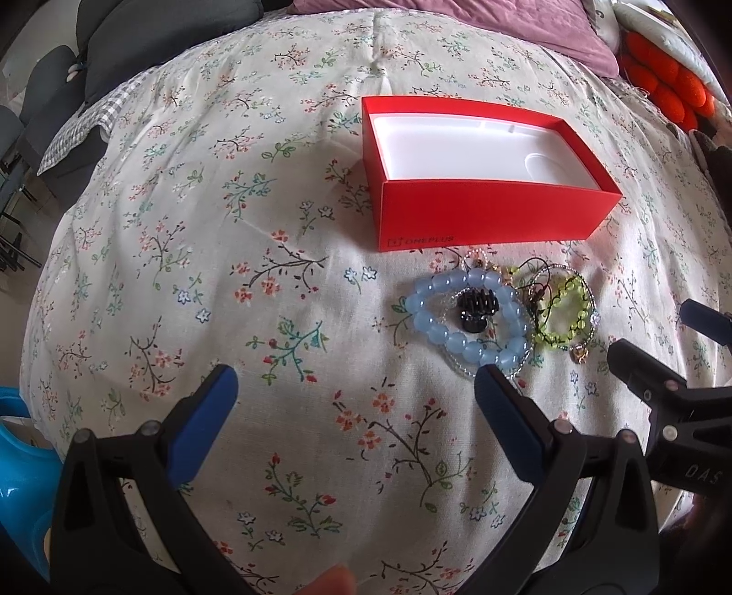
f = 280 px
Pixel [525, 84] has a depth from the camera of twenty-five centimetres.
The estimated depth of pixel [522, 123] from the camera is seventeen centimetres.
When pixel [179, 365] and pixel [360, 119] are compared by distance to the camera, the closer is pixel [179, 365].
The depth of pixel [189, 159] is twenty-two centimetres.
